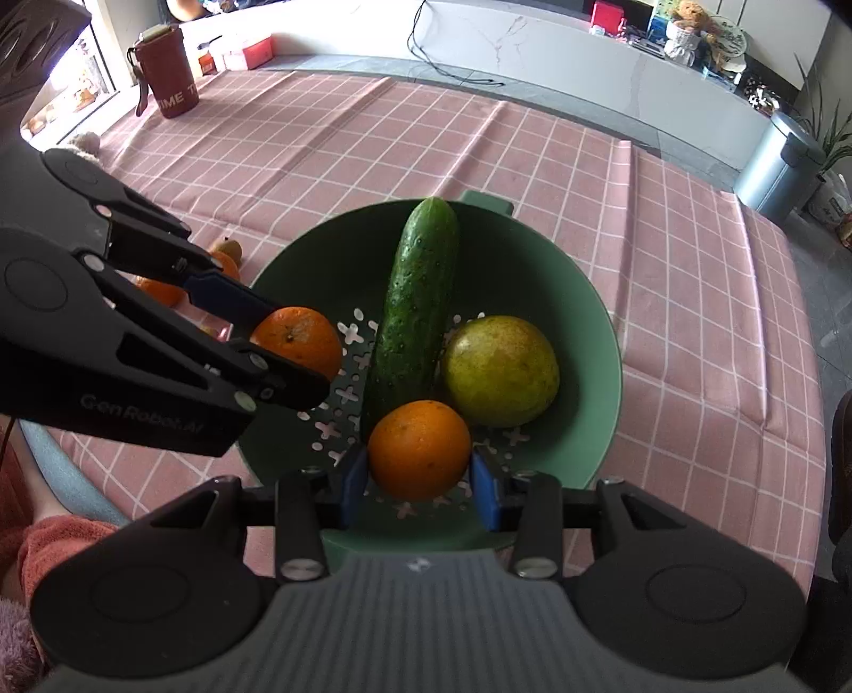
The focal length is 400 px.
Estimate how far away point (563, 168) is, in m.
0.373
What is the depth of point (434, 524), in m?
0.190
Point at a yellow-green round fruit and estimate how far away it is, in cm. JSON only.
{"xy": [501, 369], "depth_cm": 19.7}
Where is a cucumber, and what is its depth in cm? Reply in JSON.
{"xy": [409, 340], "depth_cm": 21.0}
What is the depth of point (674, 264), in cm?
31.4
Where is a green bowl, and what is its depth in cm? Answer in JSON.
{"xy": [335, 270], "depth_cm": 24.0}
